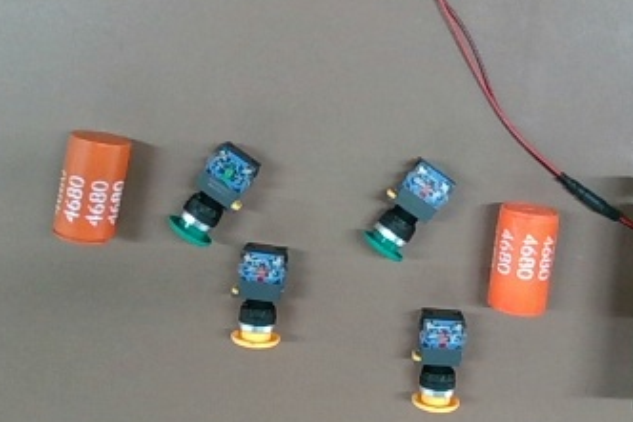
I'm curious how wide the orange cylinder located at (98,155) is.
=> 4.6 centimetres
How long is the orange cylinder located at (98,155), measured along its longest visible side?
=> 8.5 centimetres
